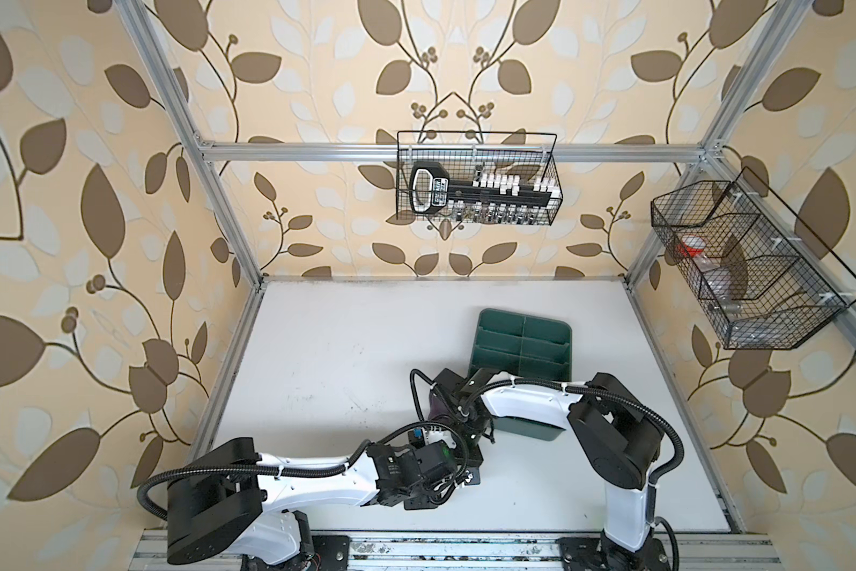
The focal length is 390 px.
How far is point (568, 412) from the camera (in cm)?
51.7
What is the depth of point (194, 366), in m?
0.963
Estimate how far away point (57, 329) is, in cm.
60.1
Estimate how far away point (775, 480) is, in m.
0.765
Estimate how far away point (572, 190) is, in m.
1.020
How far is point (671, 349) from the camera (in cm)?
108.2
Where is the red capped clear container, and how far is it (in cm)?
(690, 245), 82.1 cm
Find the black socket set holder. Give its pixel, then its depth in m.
(491, 198), 0.846 m
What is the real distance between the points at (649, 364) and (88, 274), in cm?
123.5
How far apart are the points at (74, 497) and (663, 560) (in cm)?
102.3
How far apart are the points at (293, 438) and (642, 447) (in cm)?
60.8
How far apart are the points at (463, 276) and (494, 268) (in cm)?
10.3
